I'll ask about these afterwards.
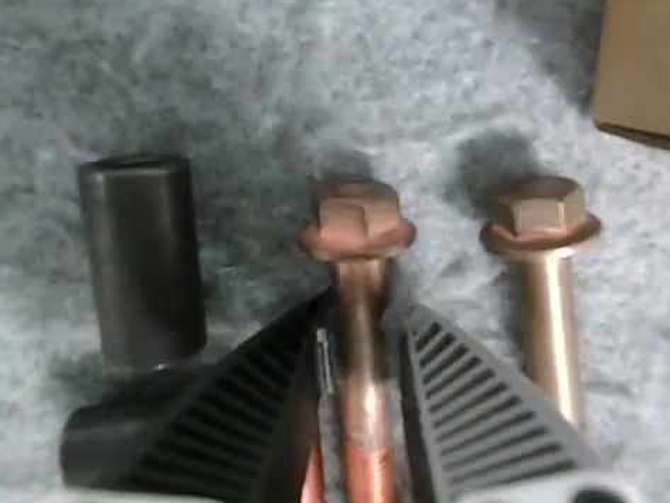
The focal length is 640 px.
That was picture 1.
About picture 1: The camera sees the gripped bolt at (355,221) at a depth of 10.4 cm.
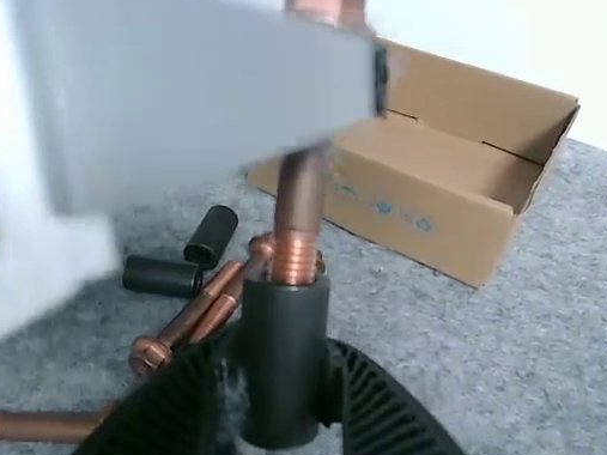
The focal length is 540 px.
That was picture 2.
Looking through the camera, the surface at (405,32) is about 45.0 cm away.
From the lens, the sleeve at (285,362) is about 10.6 cm away.
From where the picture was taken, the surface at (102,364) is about 22.6 cm away.
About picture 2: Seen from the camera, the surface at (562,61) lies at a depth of 39.8 cm.
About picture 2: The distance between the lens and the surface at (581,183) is 36.9 cm.
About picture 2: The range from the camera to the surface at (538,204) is 34.5 cm.
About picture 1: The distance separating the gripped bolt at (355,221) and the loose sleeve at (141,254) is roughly 3.5 cm.
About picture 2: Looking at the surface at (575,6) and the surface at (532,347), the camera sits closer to the surface at (532,347).
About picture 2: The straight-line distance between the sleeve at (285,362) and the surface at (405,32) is 40.1 cm.
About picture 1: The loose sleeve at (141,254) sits 10.5 cm from the camera.
